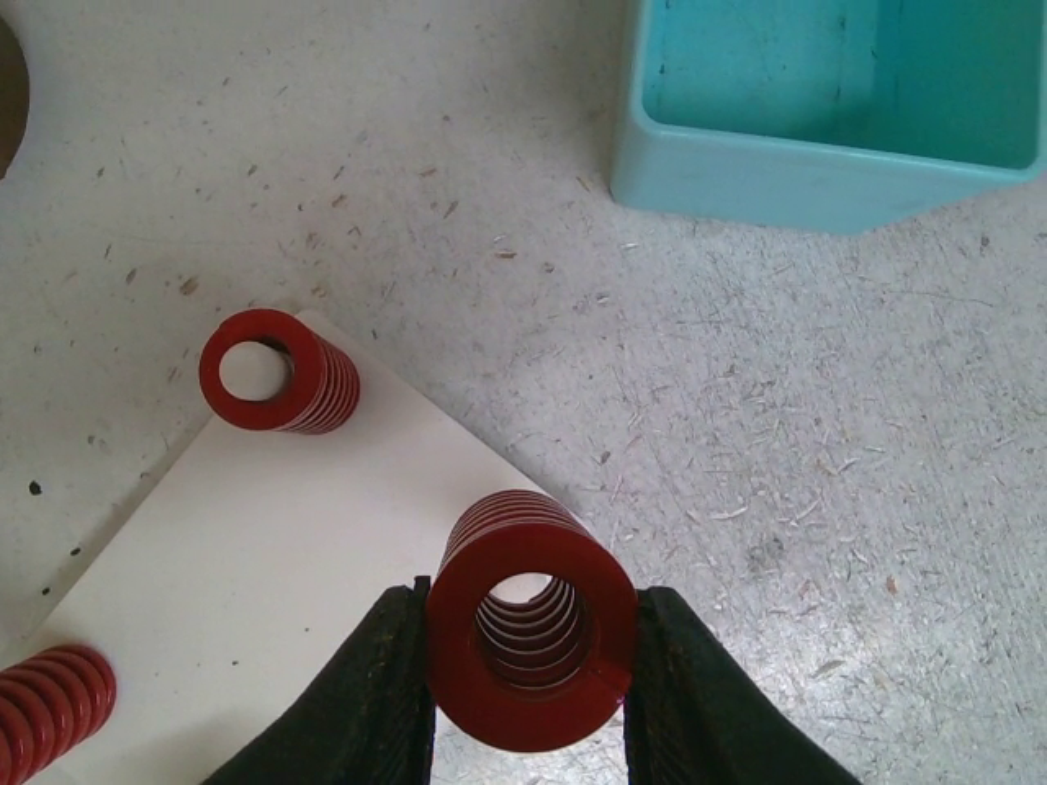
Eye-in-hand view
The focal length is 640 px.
For the teal bin versus the large red coil spring near column 318, row 399, closer to the camera is the large red coil spring.
The estimated width of the large red coil spring near column 318, row 399 is 1.1 in.
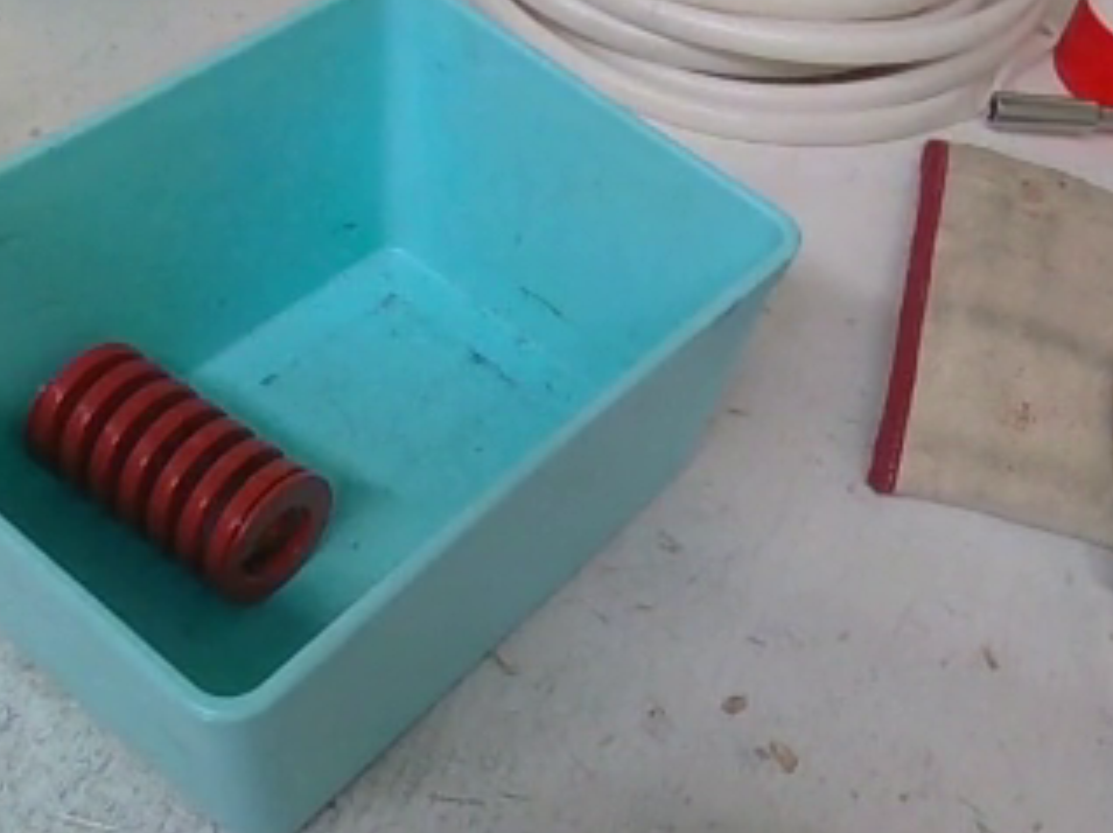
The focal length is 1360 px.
For the teal bin versus the red spring, closer to the camera is the red spring.
The estimated width of the red spring is 1.0 in.
